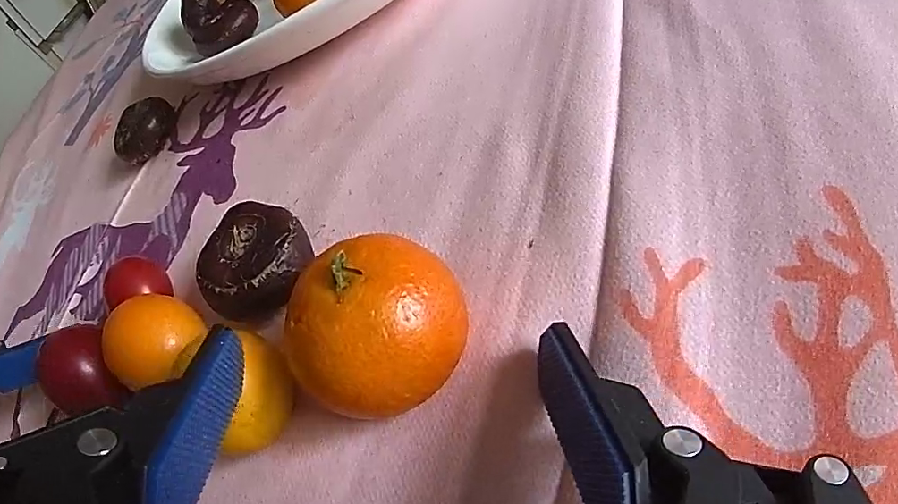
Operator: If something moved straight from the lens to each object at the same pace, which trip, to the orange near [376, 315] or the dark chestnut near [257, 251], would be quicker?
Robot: The orange
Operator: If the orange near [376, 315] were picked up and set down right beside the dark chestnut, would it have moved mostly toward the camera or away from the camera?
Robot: Away from the camera
